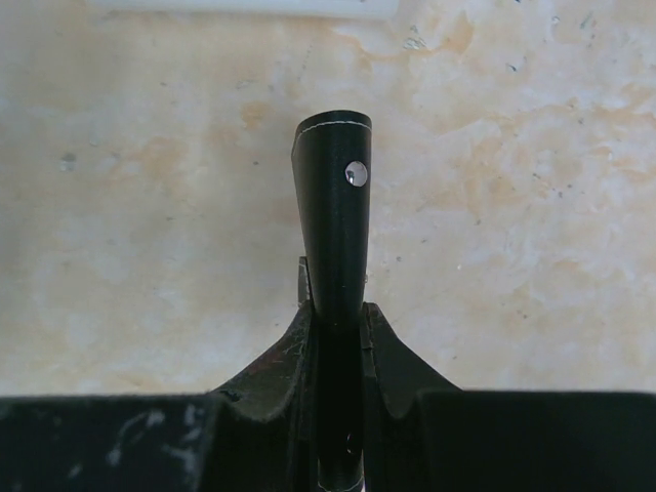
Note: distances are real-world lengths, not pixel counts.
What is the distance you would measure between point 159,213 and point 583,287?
0.819ft

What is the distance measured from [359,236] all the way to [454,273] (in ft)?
0.472

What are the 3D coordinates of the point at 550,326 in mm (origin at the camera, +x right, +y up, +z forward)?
(140, -51, 268)

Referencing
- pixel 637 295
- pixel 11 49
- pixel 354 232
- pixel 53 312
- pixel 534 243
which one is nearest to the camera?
pixel 354 232

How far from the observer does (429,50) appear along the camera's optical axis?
0.732 feet

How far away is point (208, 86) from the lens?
209mm

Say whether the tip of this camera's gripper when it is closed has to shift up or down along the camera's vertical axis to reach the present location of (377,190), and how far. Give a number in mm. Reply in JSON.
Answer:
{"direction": "up", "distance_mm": 51}

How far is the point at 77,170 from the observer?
0.678ft

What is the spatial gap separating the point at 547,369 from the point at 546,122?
0.154 metres

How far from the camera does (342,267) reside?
0.400ft

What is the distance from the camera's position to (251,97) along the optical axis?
0.700ft

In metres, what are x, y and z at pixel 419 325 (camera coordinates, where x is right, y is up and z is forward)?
(0.053, -0.046, 0.252)

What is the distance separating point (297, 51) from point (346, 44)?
24mm

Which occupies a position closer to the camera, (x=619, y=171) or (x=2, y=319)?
(x=2, y=319)

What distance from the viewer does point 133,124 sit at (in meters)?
0.207

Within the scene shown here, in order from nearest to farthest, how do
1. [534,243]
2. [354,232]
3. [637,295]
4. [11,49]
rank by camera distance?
1. [354,232]
2. [11,49]
3. [534,243]
4. [637,295]

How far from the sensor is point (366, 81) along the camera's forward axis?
221mm

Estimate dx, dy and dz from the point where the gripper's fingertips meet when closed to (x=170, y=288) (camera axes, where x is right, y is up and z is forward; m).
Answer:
(-0.083, 0.000, 0.075)

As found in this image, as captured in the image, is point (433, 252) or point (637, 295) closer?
point (433, 252)

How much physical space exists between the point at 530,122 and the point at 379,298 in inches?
5.11

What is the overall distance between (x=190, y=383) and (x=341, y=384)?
0.143 meters

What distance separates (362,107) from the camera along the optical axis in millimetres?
223

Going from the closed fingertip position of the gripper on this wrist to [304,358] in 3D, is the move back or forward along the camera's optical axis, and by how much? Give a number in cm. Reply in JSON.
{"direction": "back", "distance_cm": 5.2}

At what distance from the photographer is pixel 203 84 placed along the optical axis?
0.209 meters

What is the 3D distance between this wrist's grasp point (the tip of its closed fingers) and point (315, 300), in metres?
0.023

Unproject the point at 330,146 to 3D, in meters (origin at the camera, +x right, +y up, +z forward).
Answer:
(0.001, 0.027, 0.119)

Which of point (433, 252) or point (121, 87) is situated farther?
point (433, 252)
